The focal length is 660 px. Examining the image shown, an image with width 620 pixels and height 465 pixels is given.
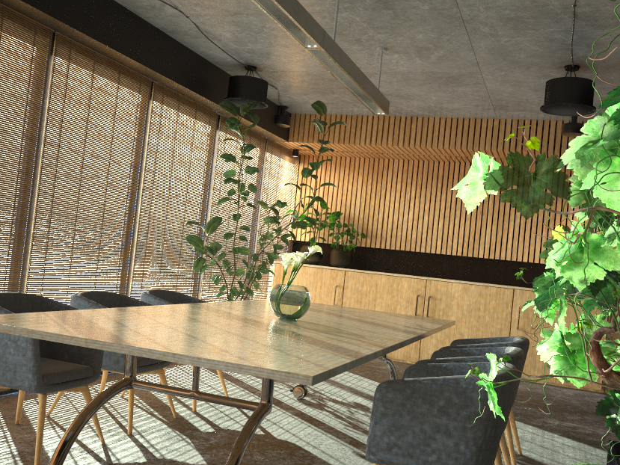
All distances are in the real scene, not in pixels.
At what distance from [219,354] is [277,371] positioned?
35cm

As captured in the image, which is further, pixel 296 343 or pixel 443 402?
pixel 296 343

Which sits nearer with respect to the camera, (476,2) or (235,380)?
(476,2)

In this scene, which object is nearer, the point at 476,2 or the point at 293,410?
the point at 476,2

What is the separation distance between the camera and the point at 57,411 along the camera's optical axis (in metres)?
5.15

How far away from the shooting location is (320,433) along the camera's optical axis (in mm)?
5250

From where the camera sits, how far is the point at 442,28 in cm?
580

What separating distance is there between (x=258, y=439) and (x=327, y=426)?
781mm

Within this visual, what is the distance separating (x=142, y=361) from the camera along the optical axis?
16.2 ft

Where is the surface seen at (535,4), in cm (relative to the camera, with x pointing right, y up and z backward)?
(173, 175, -508)

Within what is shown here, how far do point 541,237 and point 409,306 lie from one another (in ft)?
7.40

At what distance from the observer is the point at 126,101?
6637 mm

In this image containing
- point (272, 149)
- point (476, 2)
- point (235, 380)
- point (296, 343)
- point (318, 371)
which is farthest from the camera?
point (272, 149)

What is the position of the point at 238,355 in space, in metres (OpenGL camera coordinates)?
(-0.31, -0.53, -2.87)

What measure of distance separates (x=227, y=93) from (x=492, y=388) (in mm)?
6618

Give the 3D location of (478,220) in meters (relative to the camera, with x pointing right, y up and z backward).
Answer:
(2.54, 0.19, -9.97)

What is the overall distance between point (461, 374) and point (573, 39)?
11.6 feet

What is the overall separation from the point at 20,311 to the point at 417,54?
432cm

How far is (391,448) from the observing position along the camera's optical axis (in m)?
3.18

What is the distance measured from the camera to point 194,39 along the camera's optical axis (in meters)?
6.88

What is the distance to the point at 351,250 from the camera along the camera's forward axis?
10.8 meters

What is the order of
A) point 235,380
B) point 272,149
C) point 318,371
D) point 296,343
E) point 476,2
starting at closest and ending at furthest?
point 318,371 → point 296,343 → point 476,2 → point 235,380 → point 272,149

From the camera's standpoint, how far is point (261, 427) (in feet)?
17.2
